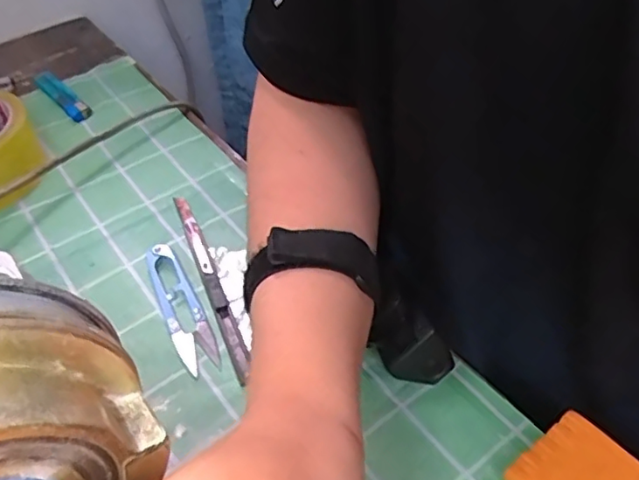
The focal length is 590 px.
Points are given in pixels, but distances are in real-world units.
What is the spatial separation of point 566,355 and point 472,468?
77 mm

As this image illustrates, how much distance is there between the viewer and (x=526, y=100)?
235 millimetres

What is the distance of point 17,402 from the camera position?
0.142m

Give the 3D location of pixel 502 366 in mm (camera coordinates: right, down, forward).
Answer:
(106, 73, 342)

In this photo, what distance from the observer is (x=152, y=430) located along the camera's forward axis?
0.596 feet

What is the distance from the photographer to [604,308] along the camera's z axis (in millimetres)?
271

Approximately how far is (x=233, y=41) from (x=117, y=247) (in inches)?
14.41

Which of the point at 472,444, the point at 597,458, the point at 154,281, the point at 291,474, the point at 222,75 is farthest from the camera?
the point at 222,75

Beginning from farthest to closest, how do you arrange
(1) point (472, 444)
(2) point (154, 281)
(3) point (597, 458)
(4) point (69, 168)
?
(4) point (69, 168) > (2) point (154, 281) > (1) point (472, 444) > (3) point (597, 458)

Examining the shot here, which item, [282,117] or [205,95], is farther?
[205,95]

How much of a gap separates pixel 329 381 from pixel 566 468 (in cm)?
13.8

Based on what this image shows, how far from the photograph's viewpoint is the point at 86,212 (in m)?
0.435

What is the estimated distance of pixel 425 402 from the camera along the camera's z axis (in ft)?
1.089

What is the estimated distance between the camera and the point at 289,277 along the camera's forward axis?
0.867ft

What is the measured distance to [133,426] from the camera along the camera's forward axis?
18.0 cm

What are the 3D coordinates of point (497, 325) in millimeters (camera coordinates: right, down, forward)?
(98, 47, 325)

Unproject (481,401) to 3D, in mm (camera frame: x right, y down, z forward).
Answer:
(91, 91, 333)

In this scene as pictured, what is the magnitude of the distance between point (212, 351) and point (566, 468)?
200mm

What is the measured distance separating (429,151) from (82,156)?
0.294 m

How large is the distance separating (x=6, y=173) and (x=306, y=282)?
0.290 meters

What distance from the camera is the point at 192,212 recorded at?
0.432 metres

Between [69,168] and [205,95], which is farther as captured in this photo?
[205,95]
